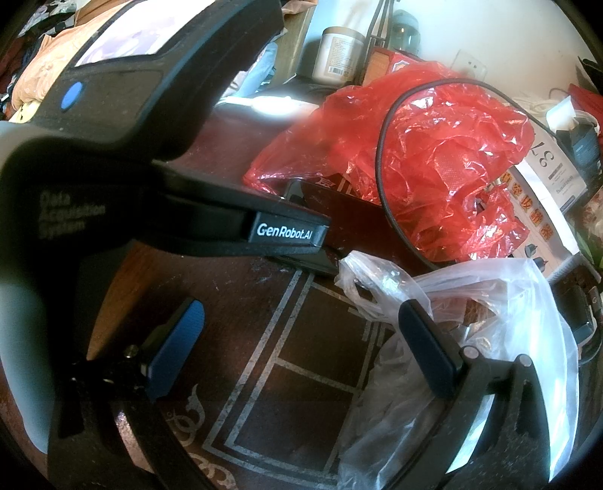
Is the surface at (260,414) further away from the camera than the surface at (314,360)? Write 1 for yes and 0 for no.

0

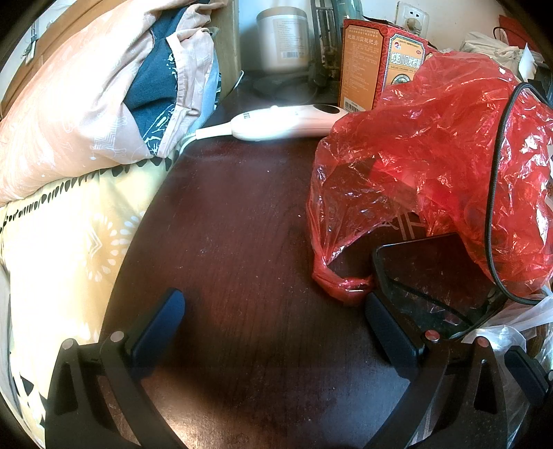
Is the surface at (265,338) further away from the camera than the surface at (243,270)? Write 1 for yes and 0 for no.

0

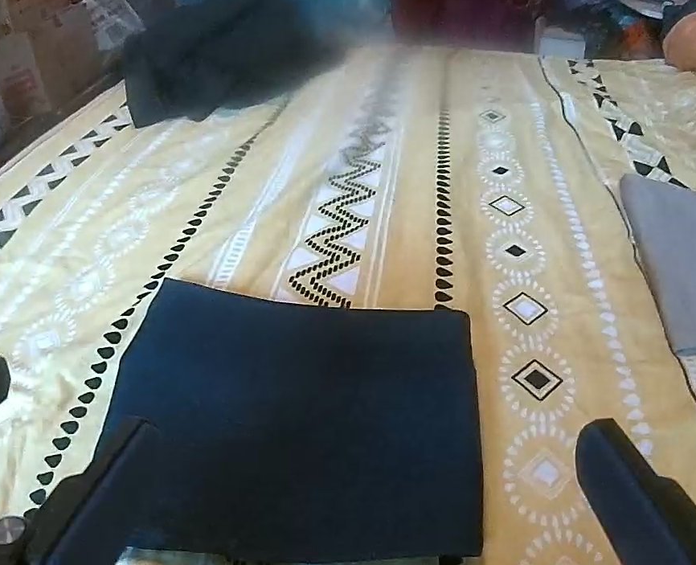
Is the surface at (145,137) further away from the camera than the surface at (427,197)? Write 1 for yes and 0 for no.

1

